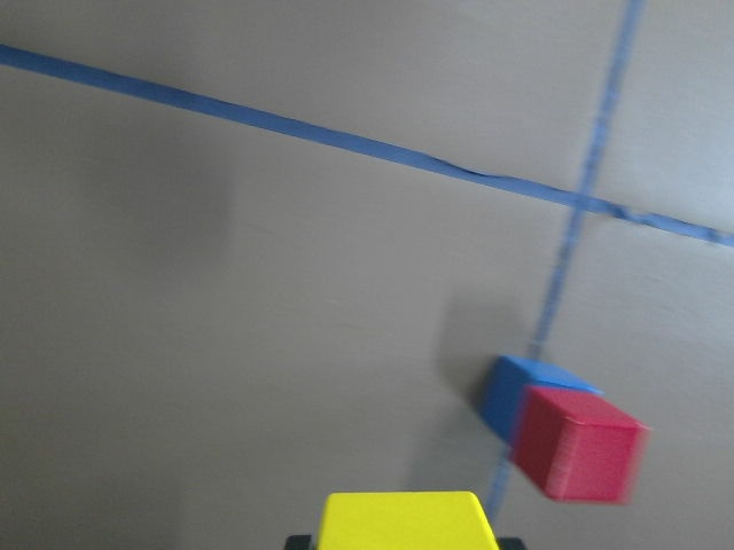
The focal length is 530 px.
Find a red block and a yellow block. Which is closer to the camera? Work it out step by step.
Red block: pixel (579, 447), depth ~ 29.1 cm
Yellow block: pixel (360, 520), depth ~ 14.9 cm
Compare the depths: 14.9 < 29.1
Answer: yellow block
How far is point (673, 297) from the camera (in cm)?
40.8
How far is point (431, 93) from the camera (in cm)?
33.7
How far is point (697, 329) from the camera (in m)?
0.418
